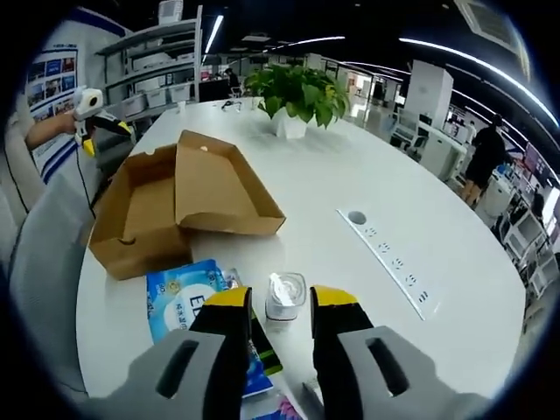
Question: Which of these two is further from the camera: point (297, 123), point (384, 293)?
Answer: Point (297, 123) lies farther out.

Question: depth from camera for point (364, 72)
Answer: The depth is 438.1 cm.

Question: What's the camera depth reading for point (424, 220)?
Answer: Roughly 36.7 cm.

